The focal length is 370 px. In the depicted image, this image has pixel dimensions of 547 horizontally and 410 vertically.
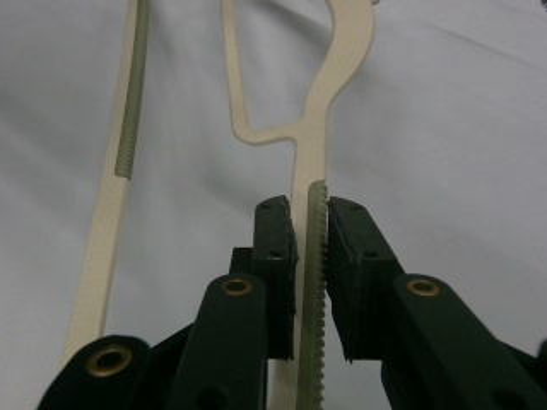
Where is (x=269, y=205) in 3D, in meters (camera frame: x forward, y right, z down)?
(0.100, -0.001, 0.000)

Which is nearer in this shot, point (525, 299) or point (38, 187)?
point (525, 299)

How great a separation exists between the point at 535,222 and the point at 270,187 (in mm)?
121

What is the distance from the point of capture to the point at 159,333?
6.22 inches

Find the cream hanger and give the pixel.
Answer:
(317, 135)

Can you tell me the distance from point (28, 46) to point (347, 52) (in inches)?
8.26

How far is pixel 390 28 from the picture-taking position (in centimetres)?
21.6

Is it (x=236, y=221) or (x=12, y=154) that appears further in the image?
(x=12, y=154)

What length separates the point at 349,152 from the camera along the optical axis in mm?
185

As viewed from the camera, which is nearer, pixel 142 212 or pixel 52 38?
pixel 142 212

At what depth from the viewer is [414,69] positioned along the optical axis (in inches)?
7.98

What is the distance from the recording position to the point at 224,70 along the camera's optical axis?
0.699 ft

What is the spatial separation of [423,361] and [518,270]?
0.130 meters

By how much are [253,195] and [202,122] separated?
53 mm

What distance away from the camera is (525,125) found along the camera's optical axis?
18.3cm

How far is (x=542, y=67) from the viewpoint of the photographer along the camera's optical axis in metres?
0.196

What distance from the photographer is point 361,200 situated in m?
0.175

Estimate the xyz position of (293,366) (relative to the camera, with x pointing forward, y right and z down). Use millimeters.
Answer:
(82, 4, 36)
